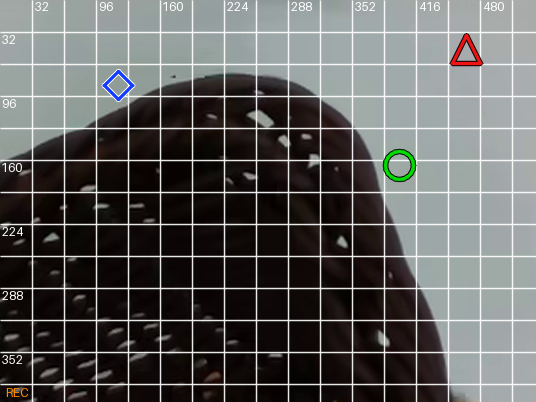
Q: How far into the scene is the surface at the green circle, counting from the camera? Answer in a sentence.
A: From the viewpoint of this photo, the surface at the green circle is 52.5 cm away.
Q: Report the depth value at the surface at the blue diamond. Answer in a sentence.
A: The camera is separated from the surface at the blue diamond by 49.3 cm.
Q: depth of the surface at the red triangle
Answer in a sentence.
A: From the lens, the surface at the red triangle is about 58.5 cm away.
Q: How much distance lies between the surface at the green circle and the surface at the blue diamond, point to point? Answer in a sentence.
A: The vector from the surface at the green circle to the surface at the blue diamond has a length of 13.7 cm.
